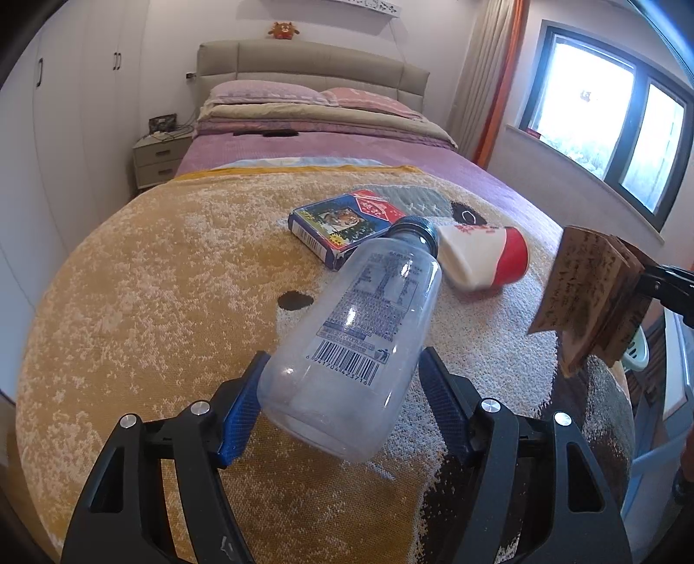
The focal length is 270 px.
the rug at pixel (152, 304) depth value: 135 mm
the bottle at pixel (360, 322) width across: 50 mm
farther from viewpoint the bottle at pixel (360, 322) vs the orange curtain at pixel (507, 86): the orange curtain
